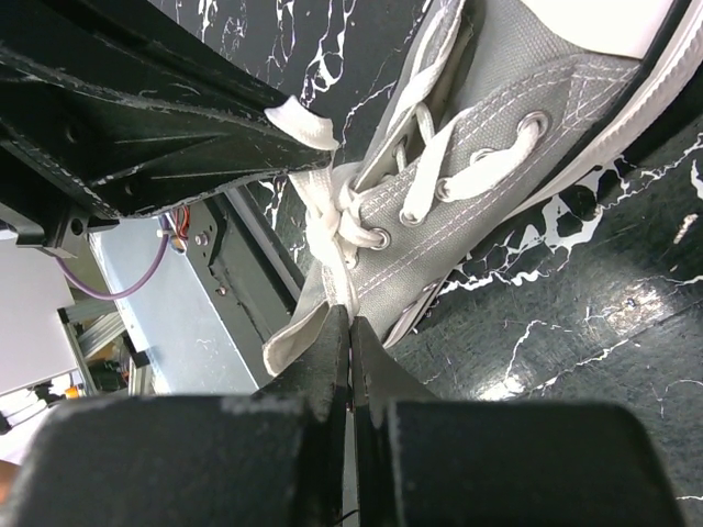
(1) Which is farther away in this picture, the surface at [112, 322] or the surface at [209, 181]?
Solution: the surface at [112, 322]
(2) Report the depth value at the surface at [492, 187]. Roughly is fine.
Solution: about 0.13 m
(3) I want to know how far the surface at [223, 194] is from the camera. Roughly is fine.
Solution: about 0.39 m
(4) distance camera the surface at [339, 181]
Roughly is fine.
Solution: about 0.18 m
(5) Depth of the surface at [258, 479] from the viewer? Roughly is fine.
Solution: about 0.03 m
(6) What's the z-distance of the surface at [116, 356] from the camera? Roughly is fine.
Solution: about 3.22 m
